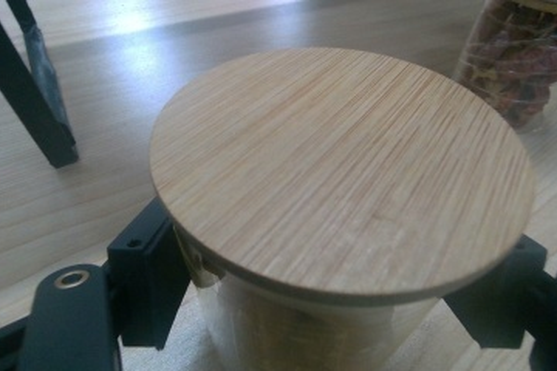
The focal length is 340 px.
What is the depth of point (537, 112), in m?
0.21
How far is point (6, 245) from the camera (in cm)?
14.5
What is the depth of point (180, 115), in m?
0.07
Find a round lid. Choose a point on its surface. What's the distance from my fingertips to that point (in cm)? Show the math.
Where the fingertips would meet: pixel (307, 208), depth: about 11.4 cm
Round lid: pixel (341, 172), depth: about 5.4 cm
Forward = object depth - fingertip depth = 5.4 - 11.4 = -6.0 cm
Right of the fingertips: about 0.0 cm
Down from the fingertips: about -1.0 cm
Straight-line distance = sqrt(forward^2 + right^2 + down^2) = sqrt((-6.0)^2 + 0.0^2 + (-1.0)^2) = 6.1 cm
